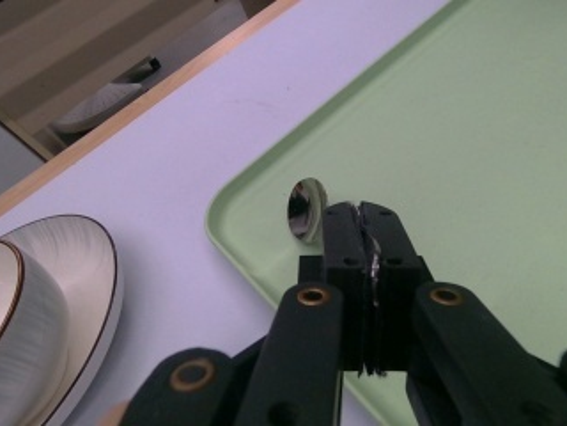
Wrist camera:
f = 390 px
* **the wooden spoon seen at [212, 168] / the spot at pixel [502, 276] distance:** no wooden spoon in this image
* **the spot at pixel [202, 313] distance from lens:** 226 mm
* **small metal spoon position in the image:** [307, 208]
